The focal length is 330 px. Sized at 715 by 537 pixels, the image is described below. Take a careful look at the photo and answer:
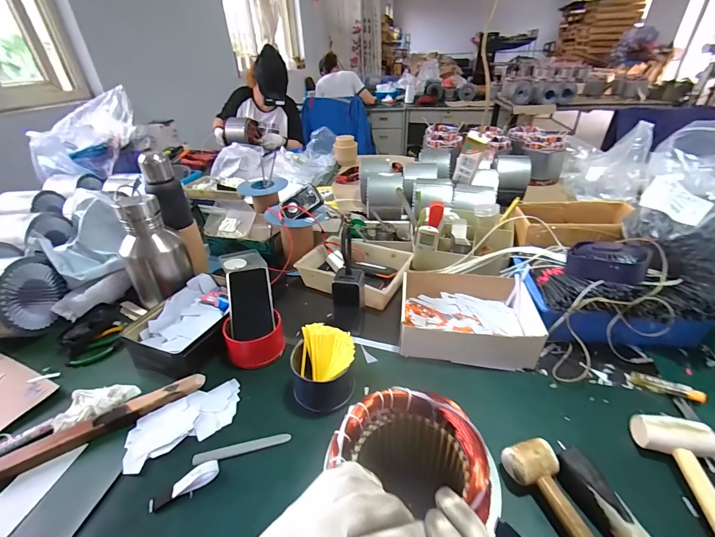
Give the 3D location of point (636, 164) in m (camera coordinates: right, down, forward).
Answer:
(0.920, -0.342, 1.087)

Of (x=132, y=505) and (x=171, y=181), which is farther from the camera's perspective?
(x=171, y=181)

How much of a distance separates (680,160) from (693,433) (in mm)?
495

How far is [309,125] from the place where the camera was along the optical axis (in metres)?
2.632

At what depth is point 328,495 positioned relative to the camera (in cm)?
24.6

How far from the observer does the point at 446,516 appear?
229 mm

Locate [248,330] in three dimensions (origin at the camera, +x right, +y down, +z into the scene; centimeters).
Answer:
(-20.4, 11.6, 61.6)

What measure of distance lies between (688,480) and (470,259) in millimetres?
492

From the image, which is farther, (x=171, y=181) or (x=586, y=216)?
(x=586, y=216)

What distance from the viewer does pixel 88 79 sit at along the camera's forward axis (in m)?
1.933

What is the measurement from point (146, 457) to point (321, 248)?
54.7 centimetres

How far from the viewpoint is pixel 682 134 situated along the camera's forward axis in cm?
64.0

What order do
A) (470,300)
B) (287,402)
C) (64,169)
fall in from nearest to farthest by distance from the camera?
(287,402) → (470,300) → (64,169)

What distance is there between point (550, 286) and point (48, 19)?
8.522 ft

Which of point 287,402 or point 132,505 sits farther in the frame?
point 287,402

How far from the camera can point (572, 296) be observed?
588 mm

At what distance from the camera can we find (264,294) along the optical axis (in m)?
0.641

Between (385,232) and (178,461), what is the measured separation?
69.1 cm

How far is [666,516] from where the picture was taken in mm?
397

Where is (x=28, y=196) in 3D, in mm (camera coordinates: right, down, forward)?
(-1058, -231, 1060)

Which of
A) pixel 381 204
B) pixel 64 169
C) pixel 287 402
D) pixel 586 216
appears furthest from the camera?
pixel 64 169

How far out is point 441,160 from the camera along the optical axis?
1.189 metres

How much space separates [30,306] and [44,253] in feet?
0.403
